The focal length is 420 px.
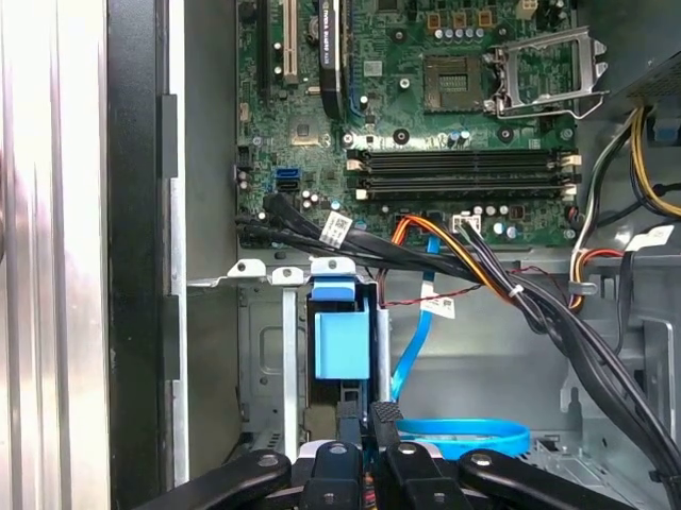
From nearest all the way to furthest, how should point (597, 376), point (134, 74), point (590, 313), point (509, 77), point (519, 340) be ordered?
point (134, 74) < point (597, 376) < point (590, 313) < point (509, 77) < point (519, 340)

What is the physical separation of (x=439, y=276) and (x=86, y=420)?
11.77 inches

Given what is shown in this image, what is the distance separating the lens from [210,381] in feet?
0.82

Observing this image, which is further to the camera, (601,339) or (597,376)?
(601,339)

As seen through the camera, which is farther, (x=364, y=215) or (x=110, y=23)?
(x=364, y=215)

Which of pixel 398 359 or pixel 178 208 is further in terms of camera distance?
pixel 398 359

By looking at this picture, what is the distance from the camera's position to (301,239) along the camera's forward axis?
25.0 centimetres

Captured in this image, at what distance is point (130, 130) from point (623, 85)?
28.0 cm

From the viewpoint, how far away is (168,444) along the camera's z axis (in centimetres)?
15.6

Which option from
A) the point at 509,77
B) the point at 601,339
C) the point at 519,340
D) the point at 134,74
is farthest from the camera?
the point at 519,340

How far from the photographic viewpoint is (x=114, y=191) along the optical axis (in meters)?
0.15

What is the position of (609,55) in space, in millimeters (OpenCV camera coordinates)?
(176, -132, 271)

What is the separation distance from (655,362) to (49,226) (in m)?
0.46

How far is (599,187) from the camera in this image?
0.29 meters

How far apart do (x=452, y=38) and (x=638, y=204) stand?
0.18 meters

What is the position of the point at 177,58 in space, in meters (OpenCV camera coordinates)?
(-0.061, -0.077, 0.160)

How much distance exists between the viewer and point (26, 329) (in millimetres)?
336

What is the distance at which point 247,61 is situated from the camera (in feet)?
1.02

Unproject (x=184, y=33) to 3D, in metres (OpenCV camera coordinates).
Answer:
(-0.060, -0.089, 0.164)

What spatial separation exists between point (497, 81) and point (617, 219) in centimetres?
13.4

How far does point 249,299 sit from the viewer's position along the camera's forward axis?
0.32 m

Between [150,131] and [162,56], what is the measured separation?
0.03 metres

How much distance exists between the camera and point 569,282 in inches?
11.24
